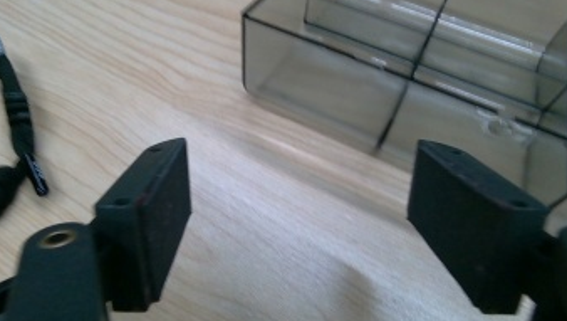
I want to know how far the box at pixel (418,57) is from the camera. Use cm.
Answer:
approx. 19.2 cm
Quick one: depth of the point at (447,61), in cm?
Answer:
approx. 19.5 cm
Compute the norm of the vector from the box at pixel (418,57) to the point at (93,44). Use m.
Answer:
approx. 0.167 m
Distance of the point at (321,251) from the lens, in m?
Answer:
approx. 0.125 m
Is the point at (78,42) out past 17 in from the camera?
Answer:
no
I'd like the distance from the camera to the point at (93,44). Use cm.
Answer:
approx. 17.8 cm
